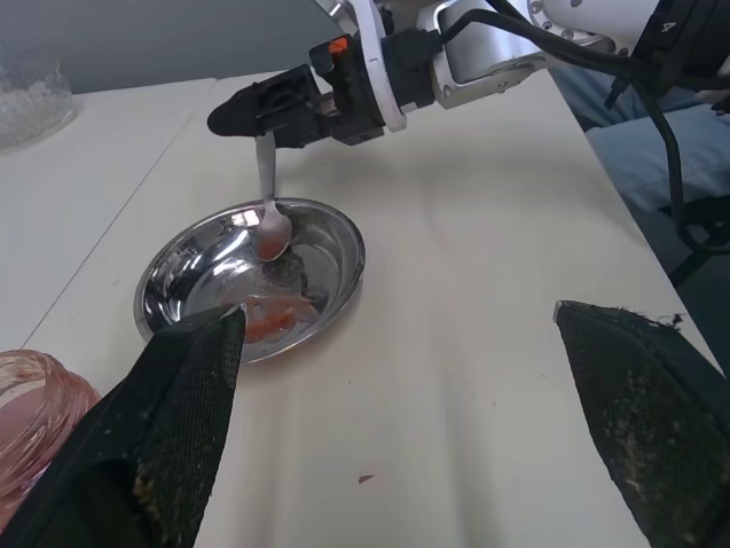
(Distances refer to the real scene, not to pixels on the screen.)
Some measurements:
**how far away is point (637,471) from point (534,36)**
0.230 m

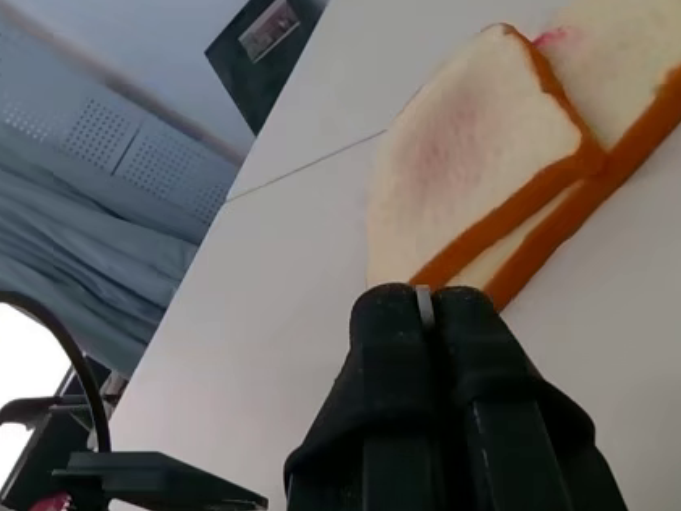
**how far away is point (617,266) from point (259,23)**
0.975 m

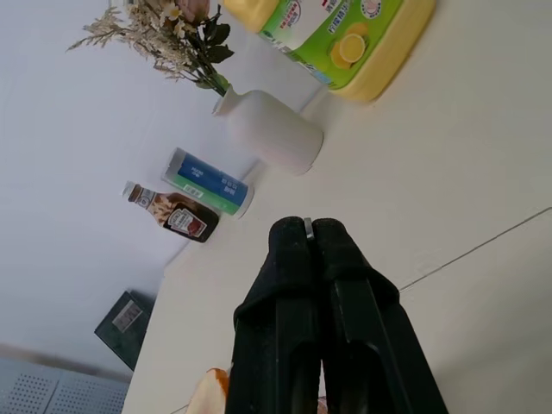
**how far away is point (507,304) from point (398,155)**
0.172 m

